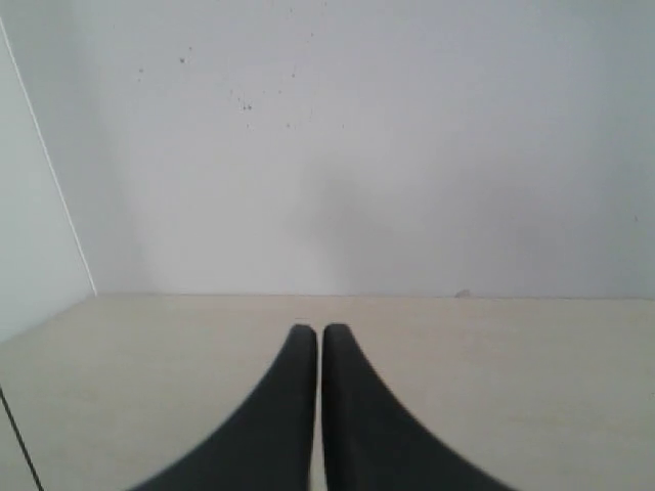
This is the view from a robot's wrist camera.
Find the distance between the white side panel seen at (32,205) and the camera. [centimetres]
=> 96.2cm.
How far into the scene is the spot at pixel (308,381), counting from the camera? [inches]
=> 3.5in.
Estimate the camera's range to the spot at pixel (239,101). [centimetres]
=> 73.9cm.
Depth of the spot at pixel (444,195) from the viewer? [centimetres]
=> 64.8cm.
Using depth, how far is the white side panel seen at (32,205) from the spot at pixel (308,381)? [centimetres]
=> 103.5cm.
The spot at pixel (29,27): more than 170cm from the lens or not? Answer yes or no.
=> No.
